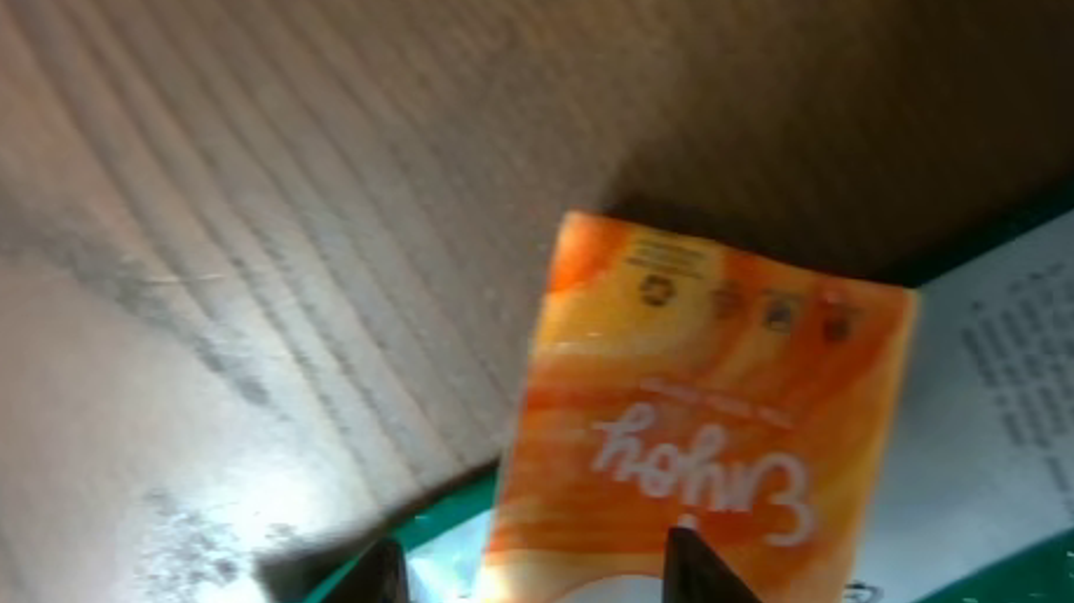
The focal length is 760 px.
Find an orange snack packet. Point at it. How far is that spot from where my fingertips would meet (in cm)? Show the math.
Where the fingertips would meet: pixel (519, 602), depth ≈ 9.5 cm
Orange snack packet: pixel (718, 364), depth ≈ 10.9 cm
Forward = object depth - fingertip depth = 10.9 - 9.5 = 1.4 cm
Right of the fingertips ≈ 2.8 cm
Down from the fingertips ≈ -2.9 cm
Total distance = √(forward² + right² + down²) = √(1.4² + 2.8² + (-2.9)²) = 4.3 cm
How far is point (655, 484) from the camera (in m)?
0.11
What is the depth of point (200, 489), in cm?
14.9
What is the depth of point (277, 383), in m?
0.15
